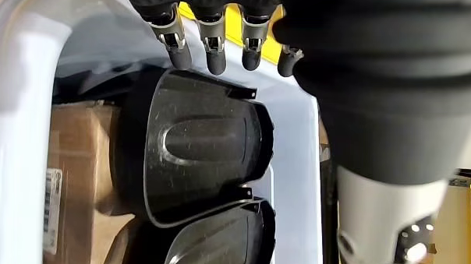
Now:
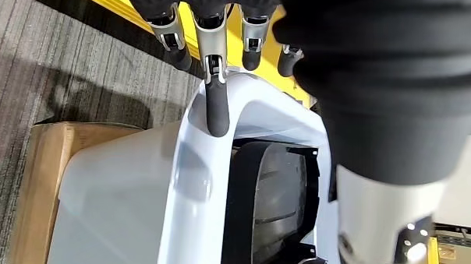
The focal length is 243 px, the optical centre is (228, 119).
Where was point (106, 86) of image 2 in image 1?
hidden
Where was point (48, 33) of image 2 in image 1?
out of view
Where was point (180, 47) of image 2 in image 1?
on the gripper
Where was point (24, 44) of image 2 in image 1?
out of view
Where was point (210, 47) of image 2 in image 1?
moved
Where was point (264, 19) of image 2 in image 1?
on the gripper
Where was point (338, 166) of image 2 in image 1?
on the gripper
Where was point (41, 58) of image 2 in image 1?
out of view
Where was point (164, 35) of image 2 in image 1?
on the gripper
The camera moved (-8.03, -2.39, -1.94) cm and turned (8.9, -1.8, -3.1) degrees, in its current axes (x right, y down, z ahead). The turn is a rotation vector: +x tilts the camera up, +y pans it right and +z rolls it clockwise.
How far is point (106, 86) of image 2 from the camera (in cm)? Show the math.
In image 1: hidden, so can't triangulate
Depth ≈ 54.9 cm
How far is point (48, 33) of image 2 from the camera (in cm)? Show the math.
In image 1: out of view, so can't triangulate
Depth ≈ 47.3 cm
